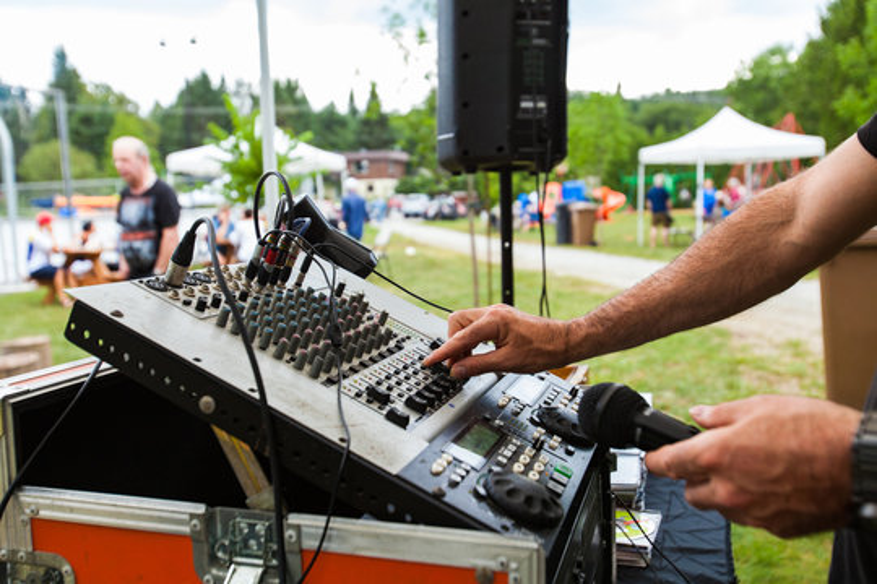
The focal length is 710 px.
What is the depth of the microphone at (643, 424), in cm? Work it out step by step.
Edge pixels: (584, 389), (674, 443)
True size across the line of sight ≈ 14.7 cm
Apparent size = √((674 - 584)² + (443 - 389)²) = 105 px
Distance from the camera = focal length × true size / apparent size = 710 × 14.7 / 105 = 99.4 cm
